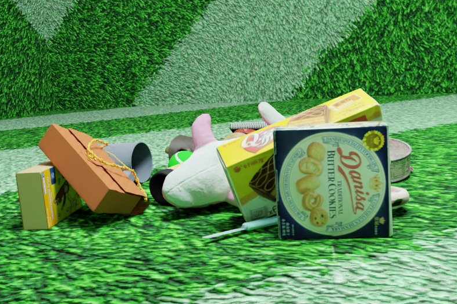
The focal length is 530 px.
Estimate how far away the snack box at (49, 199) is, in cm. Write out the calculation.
Endpoints: (22, 221), (80, 198)
Physical size ≈ 10.2 cm
Apparent size = sqrt((80 - 22)^2 + (221 - 198)^2) = 62 px
Depth = focal length * physical size / apparent size = 530 * 10.2 / 62 = 87.2 cm
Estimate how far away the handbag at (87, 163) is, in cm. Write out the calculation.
Endpoints: (53, 123), (131, 215)
Physical size ≈ 19.4 cm
Apparent size = sqrt((131 - 53)^2 + (215 - 123)^2) = 121 px
Depth = focal length * physical size / apparent size = 530 * 19.4 / 121 = 85.0 cm
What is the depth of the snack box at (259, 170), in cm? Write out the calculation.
Endpoints: (229, 184), (381, 119)
Physical size ≈ 23.6 cm
Apparent size = sqrt((381 - 229)^2 + (184 - 119)^2) = 165 px
Depth = focal length * physical size / apparent size = 530 * 23.6 / 165 = 75.8 cm
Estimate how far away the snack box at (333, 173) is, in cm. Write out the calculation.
Endpoints: (275, 180), (390, 180)
Physical size ≈ 14.6 cm
Apparent size = 390 - 275 = 115 px
Depth = focal length * physical size / apparent size = 530 * 14.6 / 115 = 67.3 cm
